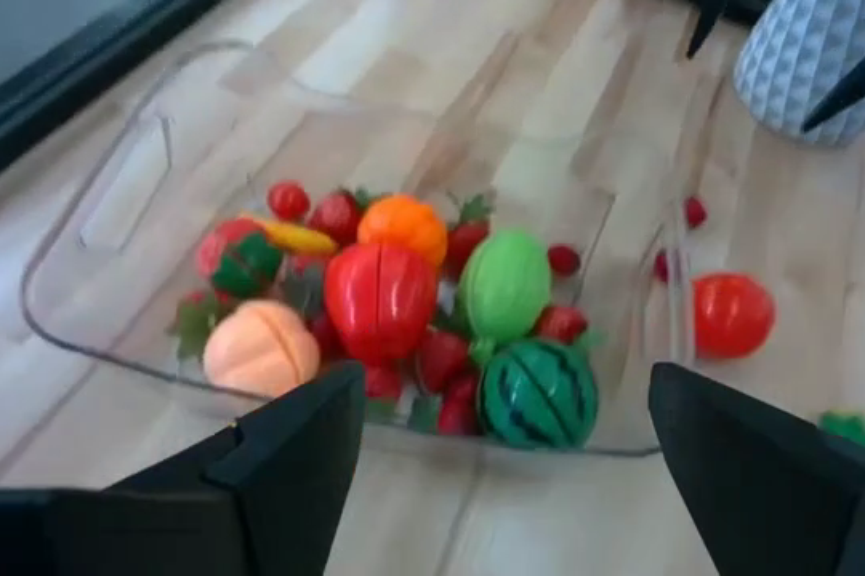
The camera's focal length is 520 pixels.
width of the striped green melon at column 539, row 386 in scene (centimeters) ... 5.6
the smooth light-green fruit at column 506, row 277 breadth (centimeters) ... 4.9
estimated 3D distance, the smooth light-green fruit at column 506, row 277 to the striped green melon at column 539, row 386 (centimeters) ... 6.8
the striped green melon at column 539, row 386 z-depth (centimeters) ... 23.7
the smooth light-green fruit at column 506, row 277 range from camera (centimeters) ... 28.2
